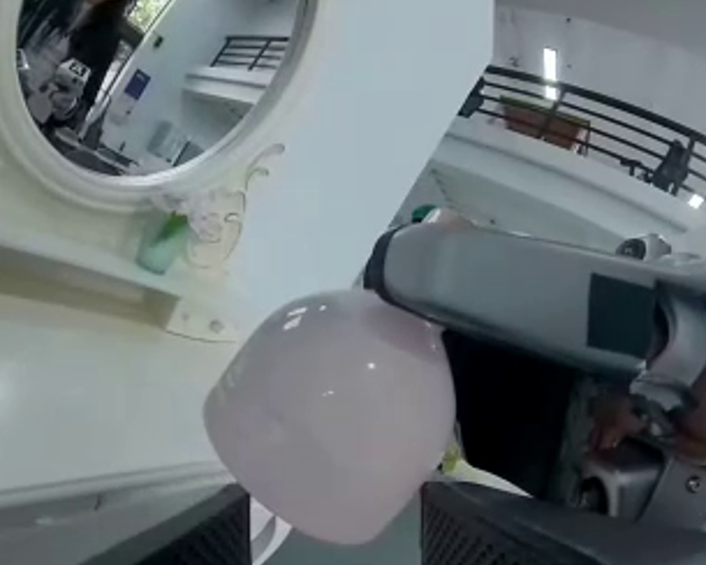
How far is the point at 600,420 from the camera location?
0.102m

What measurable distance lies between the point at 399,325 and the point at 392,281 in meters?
0.013

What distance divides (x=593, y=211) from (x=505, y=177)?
79.5 centimetres

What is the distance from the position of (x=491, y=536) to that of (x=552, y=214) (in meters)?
3.263

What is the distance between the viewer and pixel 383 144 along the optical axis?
3.125 ft

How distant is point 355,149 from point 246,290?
44.7 cm

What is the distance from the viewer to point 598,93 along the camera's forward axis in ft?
8.959

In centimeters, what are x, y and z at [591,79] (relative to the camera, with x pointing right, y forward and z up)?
(329.8, 399.6, 288.1)

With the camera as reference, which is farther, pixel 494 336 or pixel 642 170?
pixel 642 170

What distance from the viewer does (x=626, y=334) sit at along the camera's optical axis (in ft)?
0.232

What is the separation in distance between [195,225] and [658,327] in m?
0.550

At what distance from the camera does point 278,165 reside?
2.321 feet

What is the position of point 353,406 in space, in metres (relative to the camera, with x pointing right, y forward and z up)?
(0.000, 0.090, -0.033)

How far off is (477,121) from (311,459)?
3.590 m

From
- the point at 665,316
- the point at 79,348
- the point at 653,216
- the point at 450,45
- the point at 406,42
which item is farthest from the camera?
the point at 653,216

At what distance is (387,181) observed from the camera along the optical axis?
1065 millimetres

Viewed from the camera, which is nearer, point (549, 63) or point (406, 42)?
point (406, 42)

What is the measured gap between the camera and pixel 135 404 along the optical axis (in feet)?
1.222

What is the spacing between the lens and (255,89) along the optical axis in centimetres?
454.5

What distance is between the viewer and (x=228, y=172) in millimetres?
620

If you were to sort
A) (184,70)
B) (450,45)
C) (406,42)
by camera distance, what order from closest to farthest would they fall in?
(406,42)
(450,45)
(184,70)

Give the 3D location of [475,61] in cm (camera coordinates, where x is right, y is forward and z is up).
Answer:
(43.4, 111.1, 79.6)

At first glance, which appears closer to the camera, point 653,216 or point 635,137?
point 653,216
